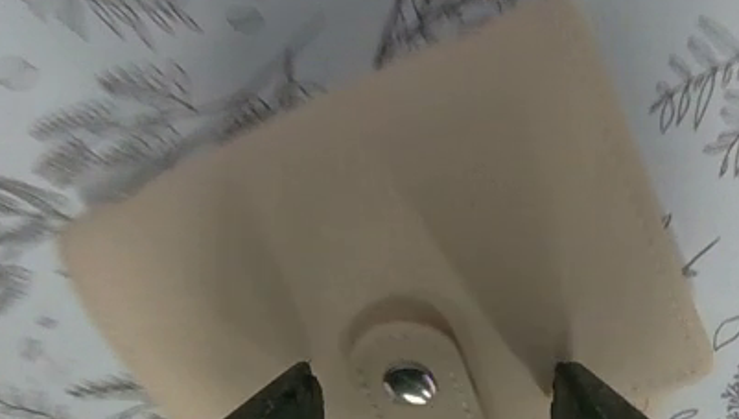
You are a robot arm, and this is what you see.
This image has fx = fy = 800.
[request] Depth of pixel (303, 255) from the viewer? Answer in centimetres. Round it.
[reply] Approximately 15 cm.
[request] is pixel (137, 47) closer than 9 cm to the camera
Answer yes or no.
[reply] No.
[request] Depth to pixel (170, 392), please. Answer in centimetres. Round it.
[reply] Approximately 16 cm.
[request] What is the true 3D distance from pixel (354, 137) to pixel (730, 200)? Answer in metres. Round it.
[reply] Approximately 0.07 m.
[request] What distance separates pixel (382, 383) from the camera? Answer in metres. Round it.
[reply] Approximately 0.15 m.
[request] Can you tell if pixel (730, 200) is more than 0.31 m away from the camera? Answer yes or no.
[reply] No.
